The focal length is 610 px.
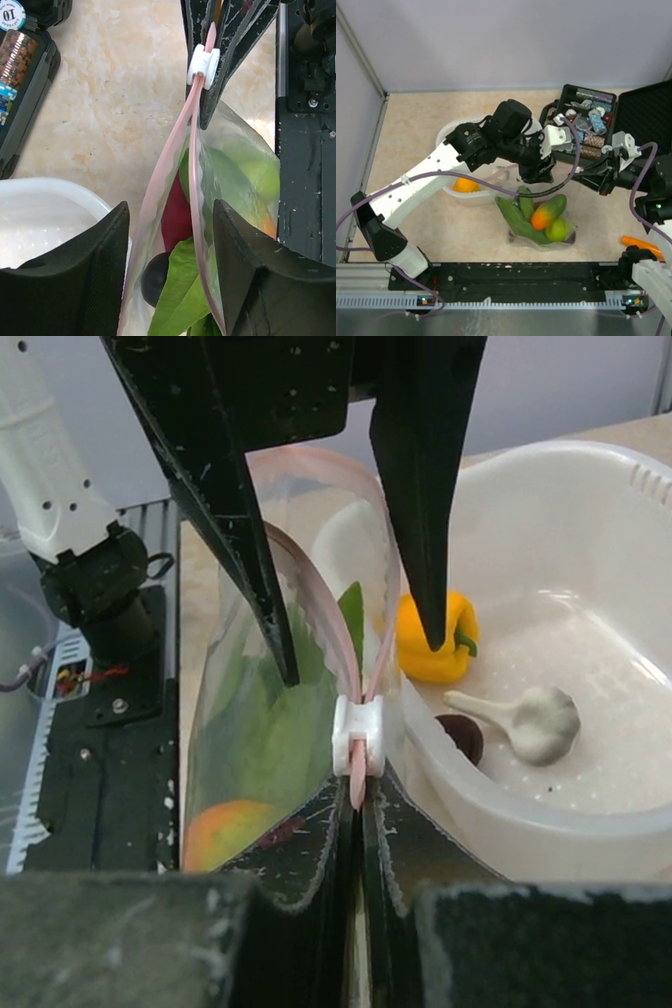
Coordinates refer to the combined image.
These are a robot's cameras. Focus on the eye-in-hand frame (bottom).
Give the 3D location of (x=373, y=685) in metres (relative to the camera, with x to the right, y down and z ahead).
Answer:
(0.008, 0.003, 0.135)

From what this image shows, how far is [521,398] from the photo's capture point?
2.733 ft

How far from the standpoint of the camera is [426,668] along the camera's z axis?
1.666 feet

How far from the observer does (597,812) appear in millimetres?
423

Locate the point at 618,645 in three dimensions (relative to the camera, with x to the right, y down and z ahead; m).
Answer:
(0.255, -0.023, 0.529)

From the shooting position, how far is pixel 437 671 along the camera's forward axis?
507mm

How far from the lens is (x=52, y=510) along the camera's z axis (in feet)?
1.581

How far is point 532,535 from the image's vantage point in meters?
0.553

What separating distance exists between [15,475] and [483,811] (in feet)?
1.343

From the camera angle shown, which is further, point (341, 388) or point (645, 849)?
point (645, 849)

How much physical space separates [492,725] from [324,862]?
0.430m

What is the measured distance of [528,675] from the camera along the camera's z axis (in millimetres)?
525

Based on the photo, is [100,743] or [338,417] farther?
[100,743]

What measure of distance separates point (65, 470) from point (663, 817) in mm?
467

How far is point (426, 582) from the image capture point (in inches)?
6.71

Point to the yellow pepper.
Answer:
[428,664]

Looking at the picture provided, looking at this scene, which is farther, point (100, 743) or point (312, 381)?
point (100, 743)

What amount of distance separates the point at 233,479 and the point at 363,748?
0.071 meters
